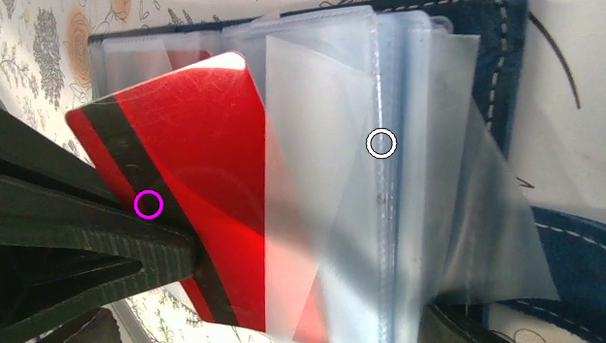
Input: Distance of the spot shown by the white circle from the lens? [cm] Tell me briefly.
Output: Roughly 8.5 cm from the viewpoint.
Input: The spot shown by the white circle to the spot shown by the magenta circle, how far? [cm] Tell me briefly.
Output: 7.0 cm
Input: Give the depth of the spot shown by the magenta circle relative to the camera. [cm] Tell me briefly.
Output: Close to 11.7 cm.
